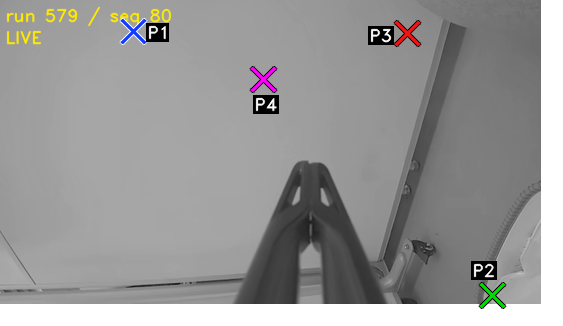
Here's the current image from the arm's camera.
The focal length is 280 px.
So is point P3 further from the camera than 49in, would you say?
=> no
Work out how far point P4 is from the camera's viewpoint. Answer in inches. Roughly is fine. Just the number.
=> 27
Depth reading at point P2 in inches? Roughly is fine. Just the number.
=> 16
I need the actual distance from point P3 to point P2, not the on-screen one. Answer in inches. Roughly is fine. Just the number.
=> 23
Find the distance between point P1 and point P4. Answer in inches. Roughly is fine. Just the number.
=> 11
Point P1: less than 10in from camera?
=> no
